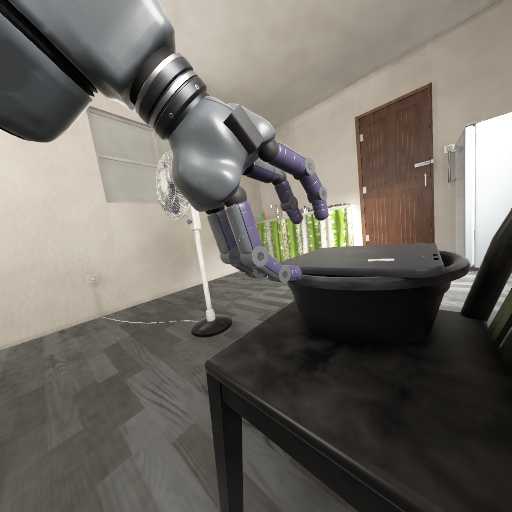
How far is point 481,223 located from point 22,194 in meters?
3.98

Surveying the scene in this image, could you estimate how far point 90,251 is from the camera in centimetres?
183.5

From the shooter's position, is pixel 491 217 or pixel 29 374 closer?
pixel 29 374

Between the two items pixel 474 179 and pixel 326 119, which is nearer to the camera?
pixel 474 179

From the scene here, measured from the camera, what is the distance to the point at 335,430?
180 millimetres

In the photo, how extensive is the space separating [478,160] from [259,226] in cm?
257.4

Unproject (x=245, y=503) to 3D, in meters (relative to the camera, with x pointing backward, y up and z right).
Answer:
(-0.438, -0.583, -0.025)

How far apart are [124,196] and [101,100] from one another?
961 millimetres

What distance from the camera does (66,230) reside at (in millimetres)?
1712

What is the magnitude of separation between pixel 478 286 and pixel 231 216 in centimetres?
43.8

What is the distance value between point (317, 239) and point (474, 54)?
239.8 centimetres

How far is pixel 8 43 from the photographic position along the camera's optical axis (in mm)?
98

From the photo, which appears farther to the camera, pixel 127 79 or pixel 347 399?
pixel 347 399

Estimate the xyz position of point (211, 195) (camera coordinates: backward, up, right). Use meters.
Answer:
(-0.159, 0.052, -0.038)

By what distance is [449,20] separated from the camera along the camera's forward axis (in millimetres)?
1886

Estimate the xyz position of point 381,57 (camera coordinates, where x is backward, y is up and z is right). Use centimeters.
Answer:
(-221.7, 236.7, 149.6)

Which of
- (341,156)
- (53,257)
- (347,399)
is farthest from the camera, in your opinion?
(341,156)

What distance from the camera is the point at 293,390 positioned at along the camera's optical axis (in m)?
0.23

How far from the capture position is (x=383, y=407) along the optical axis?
0.20 m

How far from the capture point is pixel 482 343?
267mm

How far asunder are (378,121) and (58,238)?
12.694 ft

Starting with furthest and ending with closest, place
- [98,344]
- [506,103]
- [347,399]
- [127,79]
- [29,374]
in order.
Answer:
[506,103] → [98,344] → [29,374] → [347,399] → [127,79]

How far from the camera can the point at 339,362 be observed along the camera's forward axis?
267 mm
